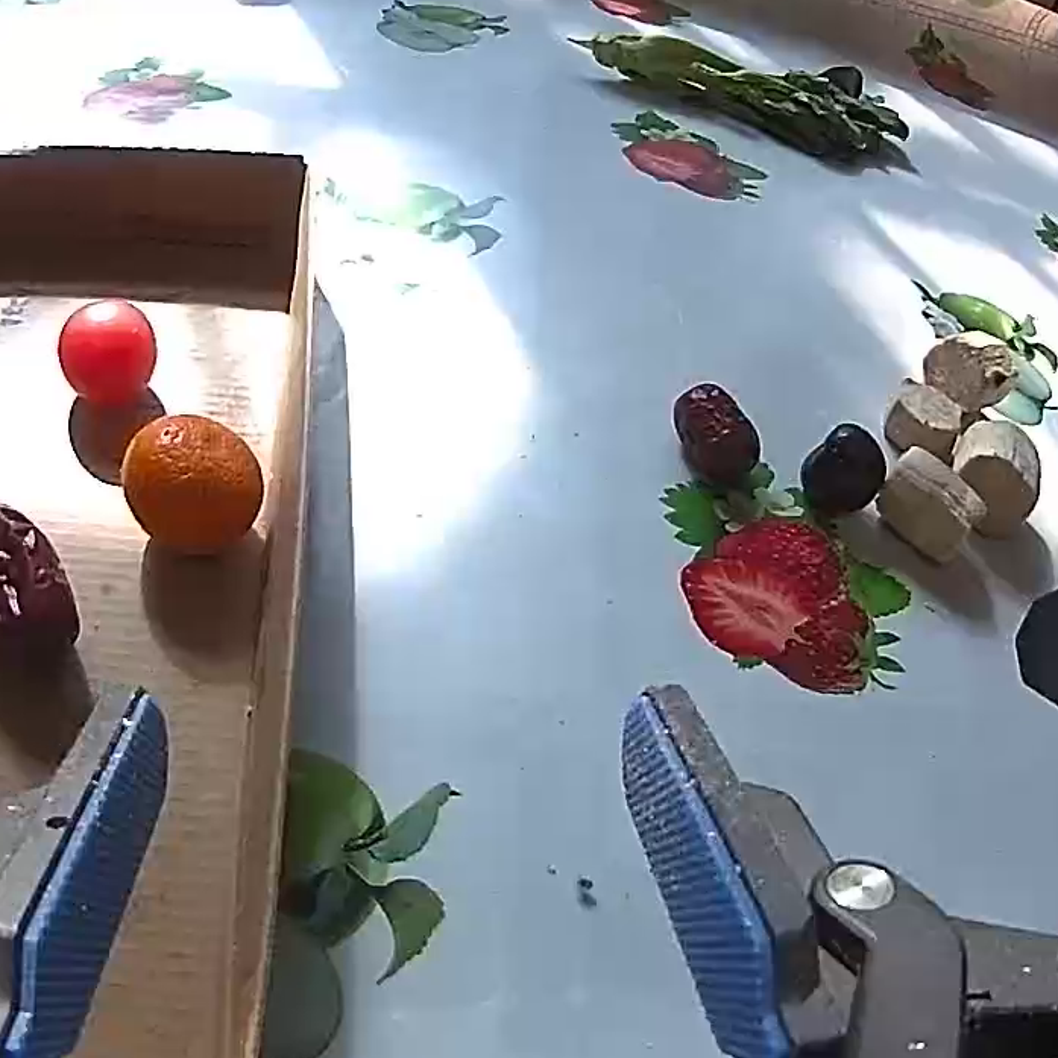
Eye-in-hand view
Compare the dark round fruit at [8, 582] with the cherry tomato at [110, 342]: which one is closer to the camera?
dark round fruit

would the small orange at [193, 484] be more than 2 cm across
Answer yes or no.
yes

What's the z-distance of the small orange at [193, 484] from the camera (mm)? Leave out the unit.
216

